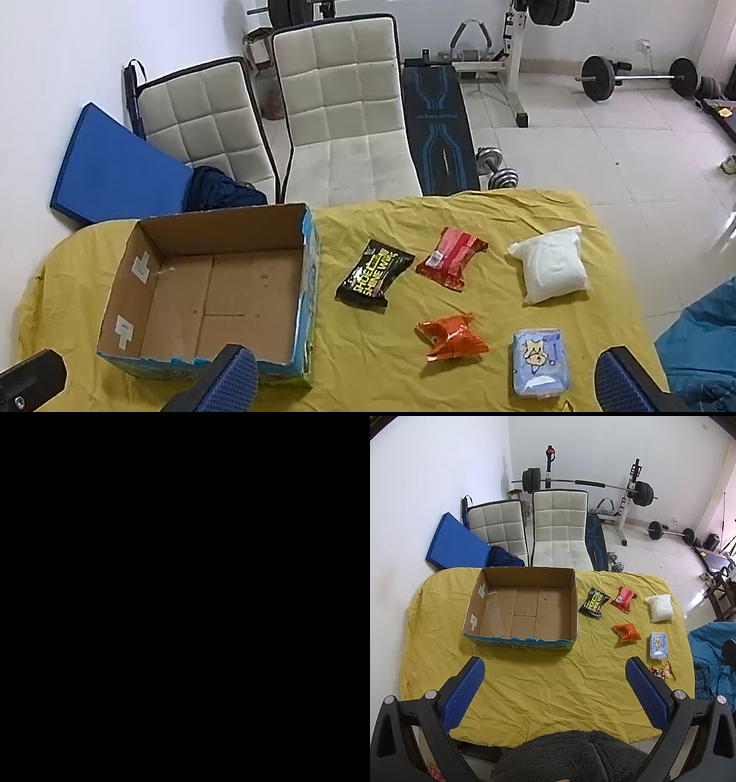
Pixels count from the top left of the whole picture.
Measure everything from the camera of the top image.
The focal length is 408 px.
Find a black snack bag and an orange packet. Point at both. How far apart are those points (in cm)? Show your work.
Black snack bag: pixel (375, 283), depth ~ 64.0 cm
Orange packet: pixel (451, 337), depth ~ 54.7 cm
Gap across the image ~ 13.2 cm
Depth gap = 64.0 - 54.7 = 9.3 cm
Straight-line distance = sqrt(gap across the image**2 + depth gap**2) = sqrt(13.2**2 + 9.3**2) = 16.1 cm
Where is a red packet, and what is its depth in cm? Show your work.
Pixel: (451, 256)
Edges: (436, 282), (466, 231)
Apparent size = sqrt((466 - 436)**2 + (282 - 231)**2) = 59 px
Actual size ~ 10.1 cm
Distance = focal length * actual size / apparent size = 408 * 10.1 / 59 = 69.8 cm
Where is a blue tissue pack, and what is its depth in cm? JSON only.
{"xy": [539, 364], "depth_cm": 53.0}
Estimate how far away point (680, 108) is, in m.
2.356
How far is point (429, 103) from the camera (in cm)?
192.0
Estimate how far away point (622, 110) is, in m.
2.287
